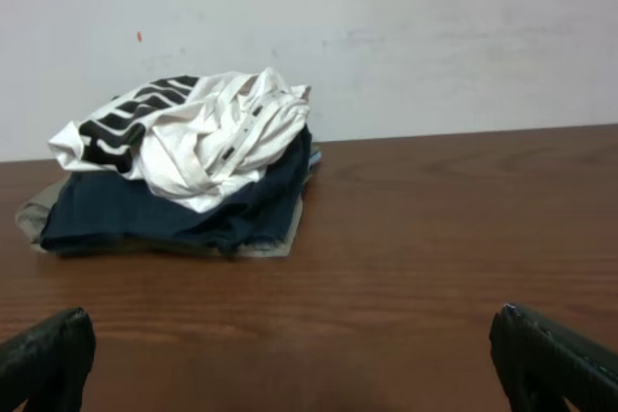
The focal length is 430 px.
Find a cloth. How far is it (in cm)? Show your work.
Location: (193, 132)
Edges: (56, 156), (296, 134)
Apparent size = sqrt((296 - 56)**2 + (156 - 134)**2) = 241 px
True size ~ 23.5 cm
Depth = focal length * true size / apparent size = 430 * 23.5 / 241 = 41.9 cm
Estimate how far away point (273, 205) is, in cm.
41.3
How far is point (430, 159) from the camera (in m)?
0.562
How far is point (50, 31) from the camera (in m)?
0.553
